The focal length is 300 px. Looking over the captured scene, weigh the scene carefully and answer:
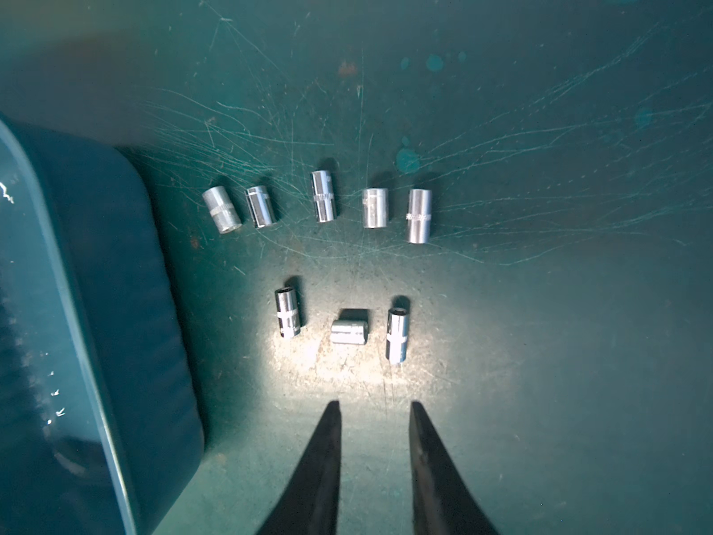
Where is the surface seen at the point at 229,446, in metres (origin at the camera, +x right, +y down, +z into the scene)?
(-0.087, 0.115, 0.213)

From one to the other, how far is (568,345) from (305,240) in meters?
0.15

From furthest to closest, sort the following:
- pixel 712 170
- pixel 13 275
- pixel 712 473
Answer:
pixel 13 275 → pixel 712 473 → pixel 712 170

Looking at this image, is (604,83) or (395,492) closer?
(604,83)

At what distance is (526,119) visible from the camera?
0.14 meters

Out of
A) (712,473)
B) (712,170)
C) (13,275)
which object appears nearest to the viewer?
(712,170)

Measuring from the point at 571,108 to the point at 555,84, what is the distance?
0.043 ft

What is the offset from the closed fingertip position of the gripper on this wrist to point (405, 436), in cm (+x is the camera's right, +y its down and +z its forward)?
(2.6, 4.7, 8.7)

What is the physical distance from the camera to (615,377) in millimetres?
152

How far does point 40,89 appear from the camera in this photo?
197 millimetres

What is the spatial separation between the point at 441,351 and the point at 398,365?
0.086 feet

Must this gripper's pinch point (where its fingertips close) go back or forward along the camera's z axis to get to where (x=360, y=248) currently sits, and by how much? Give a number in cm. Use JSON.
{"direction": "forward", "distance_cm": 7.3}

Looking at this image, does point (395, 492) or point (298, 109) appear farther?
point (395, 492)

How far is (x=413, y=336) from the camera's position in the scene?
0.17m

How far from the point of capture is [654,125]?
130mm

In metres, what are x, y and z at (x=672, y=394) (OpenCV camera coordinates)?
(0.160, 0.060, 0.148)

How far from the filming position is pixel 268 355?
0.19 meters

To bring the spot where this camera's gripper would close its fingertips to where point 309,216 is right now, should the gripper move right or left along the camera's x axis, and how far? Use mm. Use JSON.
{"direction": "left", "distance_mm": 30}

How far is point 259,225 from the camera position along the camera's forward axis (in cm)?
17.1

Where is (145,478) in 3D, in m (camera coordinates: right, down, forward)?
(-0.104, 0.097, 0.154)

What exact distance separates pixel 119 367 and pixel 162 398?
32mm

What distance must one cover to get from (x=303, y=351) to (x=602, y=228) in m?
0.17

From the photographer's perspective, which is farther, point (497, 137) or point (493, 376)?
point (493, 376)

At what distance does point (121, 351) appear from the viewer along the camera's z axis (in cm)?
15.1

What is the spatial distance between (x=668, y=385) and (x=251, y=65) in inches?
10.58

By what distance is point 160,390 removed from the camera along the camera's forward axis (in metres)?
0.17

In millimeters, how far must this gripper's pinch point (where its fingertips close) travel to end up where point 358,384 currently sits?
90
